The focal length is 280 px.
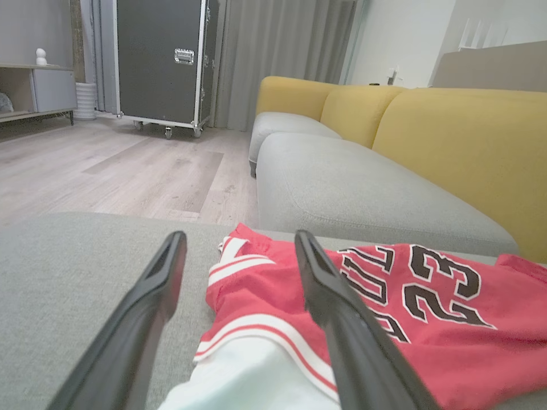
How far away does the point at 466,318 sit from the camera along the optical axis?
0.913ft

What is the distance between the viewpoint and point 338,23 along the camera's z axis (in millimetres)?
3261

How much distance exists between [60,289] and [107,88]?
363.2cm

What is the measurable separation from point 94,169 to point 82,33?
210.9 cm

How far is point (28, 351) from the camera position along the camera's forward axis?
6.62 inches

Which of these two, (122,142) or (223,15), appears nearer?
(122,142)

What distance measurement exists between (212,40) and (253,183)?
70.55 inches

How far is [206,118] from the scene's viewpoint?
2.927 meters

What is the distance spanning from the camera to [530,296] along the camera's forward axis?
315mm

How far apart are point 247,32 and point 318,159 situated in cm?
288.2

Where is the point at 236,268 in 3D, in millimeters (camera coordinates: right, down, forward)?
(-34, 57, 246)

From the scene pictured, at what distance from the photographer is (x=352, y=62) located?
311.0 centimetres

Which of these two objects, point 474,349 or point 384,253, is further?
point 384,253

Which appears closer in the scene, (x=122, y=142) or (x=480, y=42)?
(x=480, y=42)

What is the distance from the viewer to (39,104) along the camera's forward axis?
1.900 m

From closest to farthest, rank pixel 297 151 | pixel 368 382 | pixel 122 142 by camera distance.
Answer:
pixel 368 382
pixel 297 151
pixel 122 142

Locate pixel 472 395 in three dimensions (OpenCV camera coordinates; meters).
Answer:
(0.137, 0.131, 0.195)

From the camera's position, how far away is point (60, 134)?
6.751ft

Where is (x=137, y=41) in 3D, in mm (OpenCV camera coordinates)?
(-1088, -1318, 2138)

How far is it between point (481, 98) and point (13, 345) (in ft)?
4.232

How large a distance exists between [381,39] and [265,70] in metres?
1.334

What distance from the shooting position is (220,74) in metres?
3.304

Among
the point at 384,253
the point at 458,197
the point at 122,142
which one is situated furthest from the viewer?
the point at 122,142
